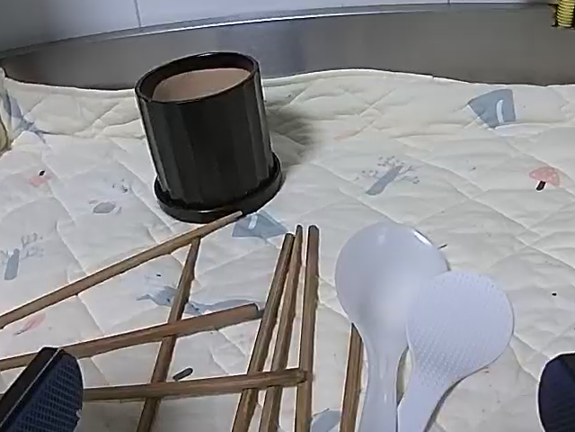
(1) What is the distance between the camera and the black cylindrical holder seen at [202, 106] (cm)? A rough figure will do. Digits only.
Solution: 40
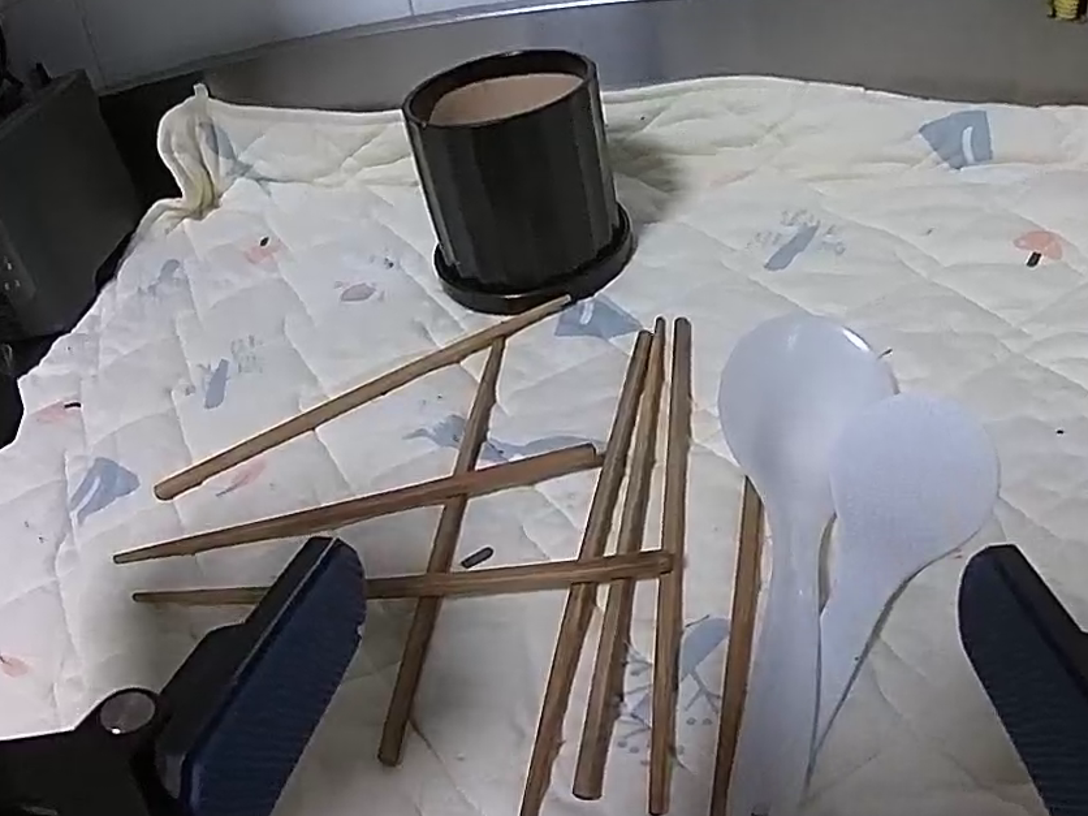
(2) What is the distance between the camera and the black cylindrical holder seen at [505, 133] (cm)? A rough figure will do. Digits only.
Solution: 36
